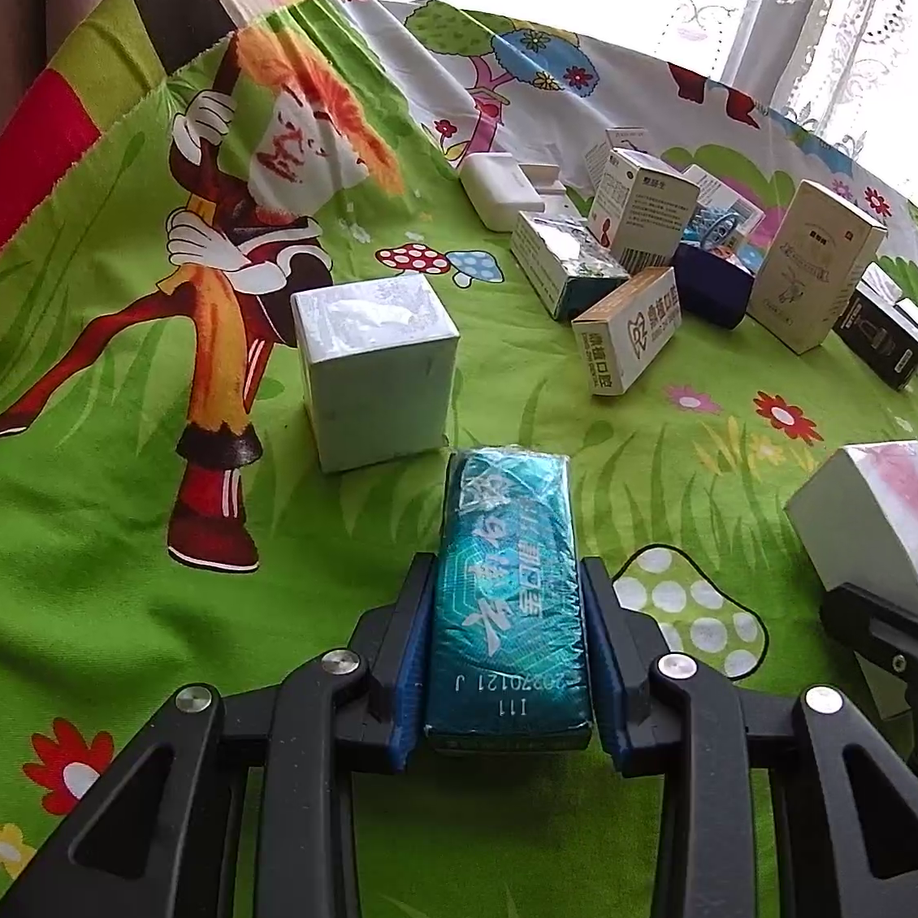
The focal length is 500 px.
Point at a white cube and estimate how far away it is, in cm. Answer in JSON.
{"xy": [377, 364], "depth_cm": 12.1}
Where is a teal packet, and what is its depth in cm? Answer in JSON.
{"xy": [508, 608], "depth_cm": 9.5}
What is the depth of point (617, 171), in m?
0.232
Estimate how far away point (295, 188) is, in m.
0.194
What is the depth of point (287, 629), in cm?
10.4
